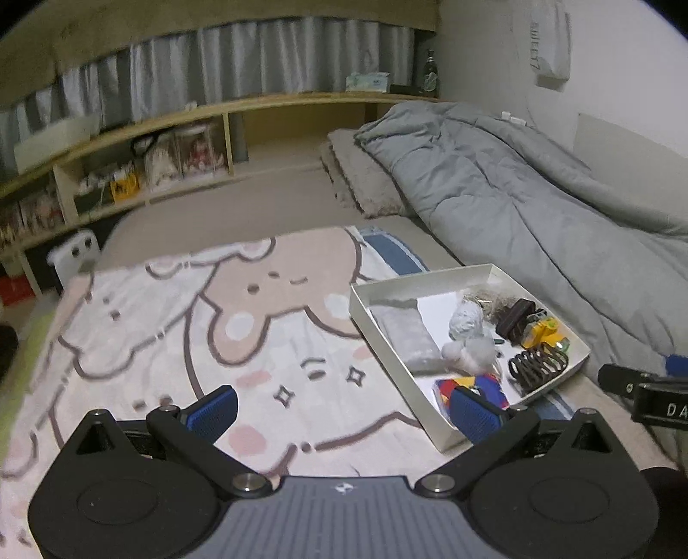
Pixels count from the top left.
What's the camera-distance offset of pixel <293, 52> beyond pixel <137, 329> in meters? Leave out the unit.
=> 0.561
Taking depth into account, what's the distance between pixel <293, 52> and pixel <137, 329> in meters? Leave out the unit.
=> 1.301
From where this photo was taken, how far away is pixel <568, 385> in meters? Leave out the unit.
=> 0.407
Estimate the camera's range to pixel <244, 230>. Measure in meters. Leave out the unit.
=> 0.786
Of pixel <467, 139> and pixel <454, 97>, which is a longer way from the camera?
=> pixel <454, 97>
Please verify whether the lens is less than 0.03 m from pixel <311, 483>. Write 1 for yes and 0 for no.
=> 0
